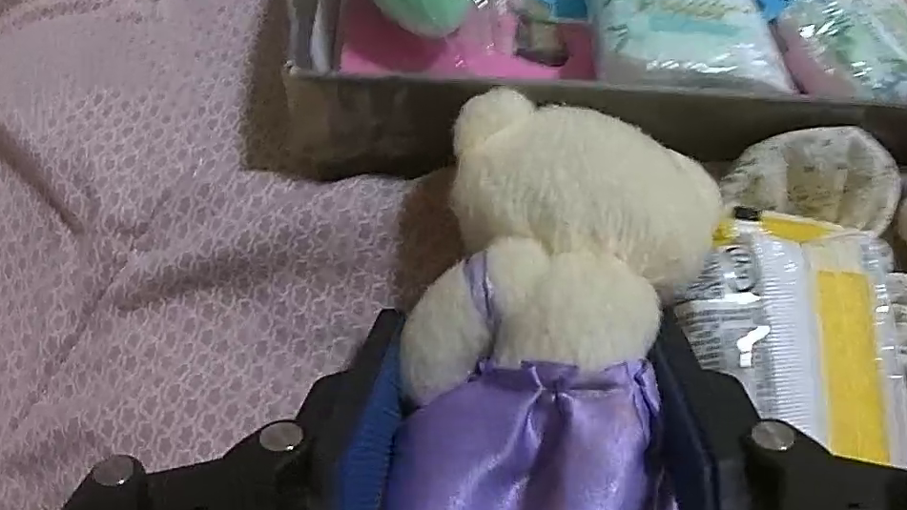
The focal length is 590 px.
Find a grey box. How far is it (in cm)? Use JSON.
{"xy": [347, 122], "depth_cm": 12.8}
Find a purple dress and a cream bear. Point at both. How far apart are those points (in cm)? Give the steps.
Purple dress: pixel (533, 471), depth ≈ 8.5 cm
Cream bear: pixel (581, 217), depth ≈ 10.9 cm
Difference in the image plane ≈ 4.0 cm
Depth difference = 10.9 − 8.5 = 2.4 cm
Distance = √(difference in the image plane² + depth difference²) = √(4.0² + 2.4²) = 4.7 cm
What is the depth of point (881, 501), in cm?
6.2
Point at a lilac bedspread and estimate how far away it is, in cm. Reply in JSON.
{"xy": [40, 252], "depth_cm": 10.7}
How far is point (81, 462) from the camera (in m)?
0.087
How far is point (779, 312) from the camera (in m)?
0.126
